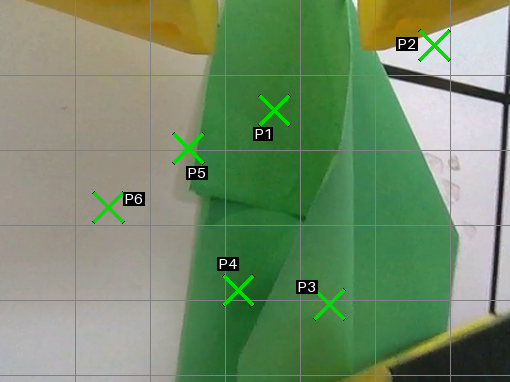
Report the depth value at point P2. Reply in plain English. The camera is 16.2 cm from point P2.
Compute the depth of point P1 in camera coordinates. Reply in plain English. About 13.5 cm.
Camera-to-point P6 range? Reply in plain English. Roughly 11.8 cm.
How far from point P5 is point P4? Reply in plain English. Somewhere around 4.0 cm.
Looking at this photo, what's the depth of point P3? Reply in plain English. Roughly 14.1 cm.
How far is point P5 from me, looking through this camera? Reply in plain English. Roughly 12.6 cm.
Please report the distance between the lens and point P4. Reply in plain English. Depth: 13.2 cm.
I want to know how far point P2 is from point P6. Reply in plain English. About 11.7 cm, straight-line.
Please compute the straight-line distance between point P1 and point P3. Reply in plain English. Somewhere around 5.7 cm.
